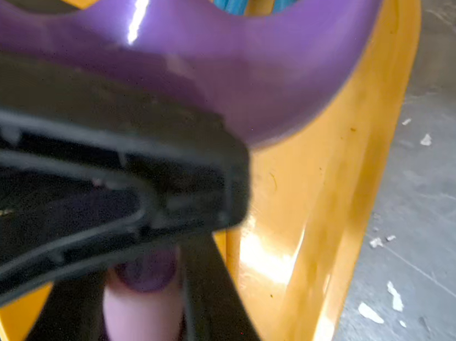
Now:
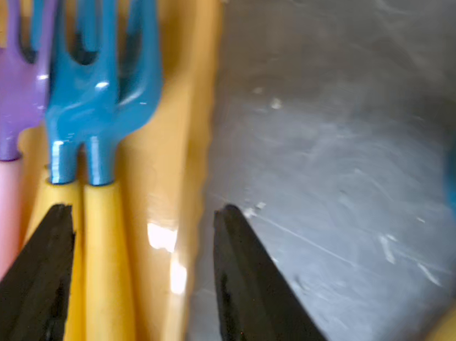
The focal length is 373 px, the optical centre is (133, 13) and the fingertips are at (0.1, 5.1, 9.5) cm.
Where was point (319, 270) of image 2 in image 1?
[451, 319]
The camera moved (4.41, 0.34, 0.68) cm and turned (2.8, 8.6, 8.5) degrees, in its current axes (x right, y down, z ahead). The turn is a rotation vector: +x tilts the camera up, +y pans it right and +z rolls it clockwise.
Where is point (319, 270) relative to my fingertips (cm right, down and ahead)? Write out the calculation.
In image 1: (451, 319)
Lens distortion: small
Without the rotation = (451, 319) rotated by (-2.8, -8.6, -8.5) degrees = (412, 270)
Parallax in x = 412 − 319 = 93 px
Pixels from centre = 412 − 133 = 279 px
Depth = (focal length × move right − pixels from centre × move ahead) / parallax = (373 × 4.41 − 279 × 0.68) / 93 = (1644.93 − 189.72) / 93 = 1455.21 / 93 = 15.6 cm
Right of the camera ≈ 7.8 cm
Down from the camera ≈ 10.1 cm
Offset = (right, down, depth) − fingertips = (7.8, 10.1, 15.6) − (0.1, 5.1, 9.5) = (7.7, 5.0, 6.1) cm
Between the fingers? no
